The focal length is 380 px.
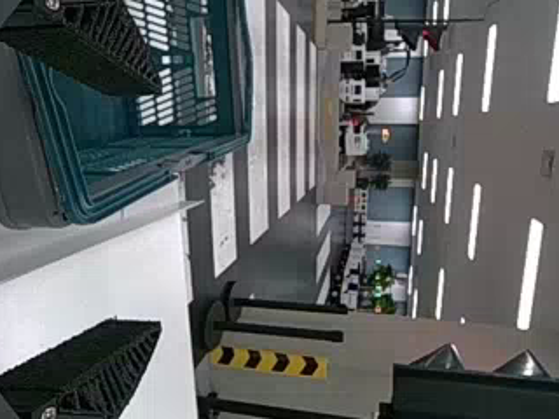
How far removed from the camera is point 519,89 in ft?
14.110

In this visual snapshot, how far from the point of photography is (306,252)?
594.9 centimetres

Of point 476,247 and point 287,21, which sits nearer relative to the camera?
point 287,21

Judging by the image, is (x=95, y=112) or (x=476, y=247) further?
(x=476, y=247)

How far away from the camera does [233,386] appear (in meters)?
2.614

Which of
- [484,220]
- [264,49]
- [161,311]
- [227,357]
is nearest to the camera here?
[161,311]

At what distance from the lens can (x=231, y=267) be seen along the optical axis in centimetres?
292.5

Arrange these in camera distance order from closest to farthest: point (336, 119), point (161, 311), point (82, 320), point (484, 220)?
point (82, 320) → point (161, 311) → point (484, 220) → point (336, 119)

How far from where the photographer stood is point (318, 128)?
262.10 inches

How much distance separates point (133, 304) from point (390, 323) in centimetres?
272.3

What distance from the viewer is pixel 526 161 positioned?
400.2 centimetres

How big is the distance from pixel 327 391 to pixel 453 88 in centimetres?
766.2

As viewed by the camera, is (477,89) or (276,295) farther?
(477,89)

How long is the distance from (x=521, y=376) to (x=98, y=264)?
5.666ft

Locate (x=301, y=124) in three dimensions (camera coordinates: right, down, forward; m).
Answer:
(0.303, -1.143, 5.104)

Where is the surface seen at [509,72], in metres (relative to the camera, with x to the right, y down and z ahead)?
(2.980, -1.782, 4.687)

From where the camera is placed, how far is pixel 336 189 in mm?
6785

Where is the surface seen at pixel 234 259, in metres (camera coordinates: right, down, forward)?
(-0.341, 0.390, 2.994)

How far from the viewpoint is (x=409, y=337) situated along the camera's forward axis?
2695 mm

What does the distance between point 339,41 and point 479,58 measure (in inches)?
94.22

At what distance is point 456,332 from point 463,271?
4178 millimetres

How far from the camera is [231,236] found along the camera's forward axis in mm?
2888

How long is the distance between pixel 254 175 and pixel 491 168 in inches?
149.57
